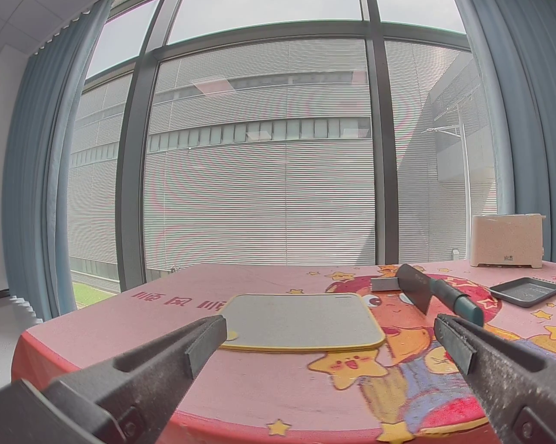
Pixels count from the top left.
Query: What distance separates the spot at [243, 177] from the camera?
Result: 113.9 cm.
Query: Which sits further from the lens, the spot at [447, 47] or the spot at [386, 336]?
Result: The spot at [447, 47], it's more distant.
Query: Depth of the spot at [455, 47] from the viewer?
Result: 83.1 cm from the camera.
Query: Is the separation between the spot at [204, 122] and the camera under 200 cm?
Result: Yep
